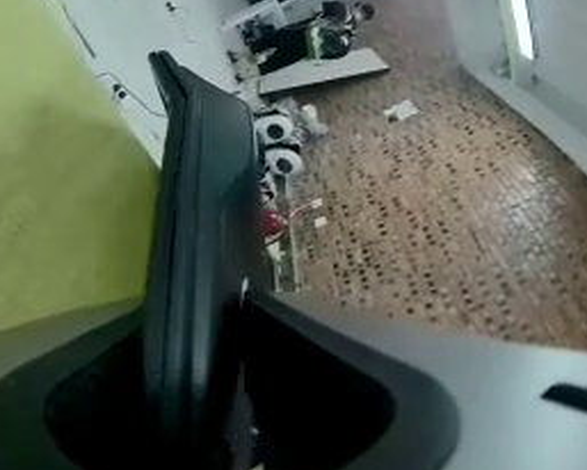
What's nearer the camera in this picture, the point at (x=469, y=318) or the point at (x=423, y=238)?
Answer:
point at (x=469, y=318)
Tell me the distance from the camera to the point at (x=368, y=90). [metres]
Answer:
4.10
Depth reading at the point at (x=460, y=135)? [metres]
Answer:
3.10
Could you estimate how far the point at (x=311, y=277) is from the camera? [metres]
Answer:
2.85
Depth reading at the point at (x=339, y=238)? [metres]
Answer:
2.98
